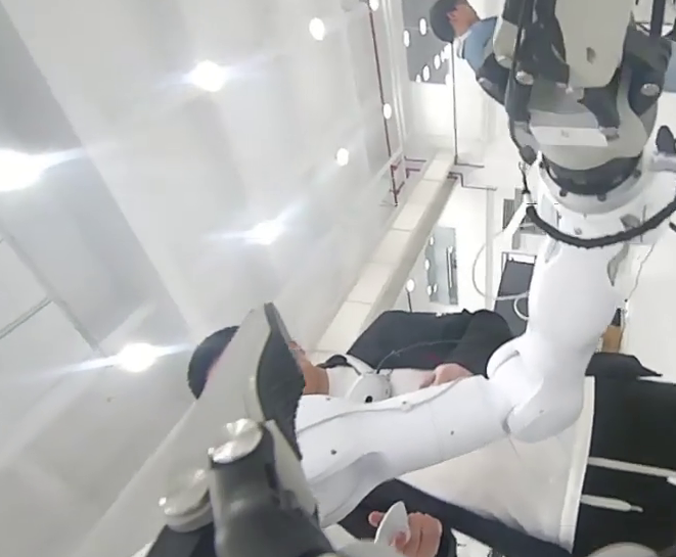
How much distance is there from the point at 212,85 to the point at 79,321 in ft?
7.529

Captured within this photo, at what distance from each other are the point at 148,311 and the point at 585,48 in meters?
4.889

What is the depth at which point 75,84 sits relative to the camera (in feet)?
13.669

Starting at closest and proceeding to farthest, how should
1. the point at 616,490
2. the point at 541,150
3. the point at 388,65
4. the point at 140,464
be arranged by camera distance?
the point at 541,150, the point at 616,490, the point at 140,464, the point at 388,65

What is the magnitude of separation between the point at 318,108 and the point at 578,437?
18.417ft

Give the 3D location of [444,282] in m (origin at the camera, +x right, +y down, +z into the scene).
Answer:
(1.583, 0.060, 6.596)

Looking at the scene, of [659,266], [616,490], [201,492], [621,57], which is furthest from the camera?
[659,266]

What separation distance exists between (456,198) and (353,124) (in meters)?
1.858

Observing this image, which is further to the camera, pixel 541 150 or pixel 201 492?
pixel 541 150

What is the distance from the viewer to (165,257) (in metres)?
4.759

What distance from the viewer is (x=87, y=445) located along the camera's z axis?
4537mm

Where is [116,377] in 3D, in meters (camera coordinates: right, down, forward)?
(-1.660, 0.815, 4.642)

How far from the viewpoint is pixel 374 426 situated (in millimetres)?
553

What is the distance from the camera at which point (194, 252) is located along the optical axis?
4.954 meters

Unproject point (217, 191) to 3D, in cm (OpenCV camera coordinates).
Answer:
(-102.4, -83.7, 501.2)

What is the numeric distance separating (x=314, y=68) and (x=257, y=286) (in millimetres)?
2589

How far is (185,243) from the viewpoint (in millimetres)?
4877

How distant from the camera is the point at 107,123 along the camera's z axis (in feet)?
14.195

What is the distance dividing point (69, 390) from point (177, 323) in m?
0.876

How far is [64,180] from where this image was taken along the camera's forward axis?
4.233 metres

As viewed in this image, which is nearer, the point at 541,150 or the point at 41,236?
the point at 541,150

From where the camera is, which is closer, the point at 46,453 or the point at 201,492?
the point at 201,492

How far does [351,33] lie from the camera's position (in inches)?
237.73
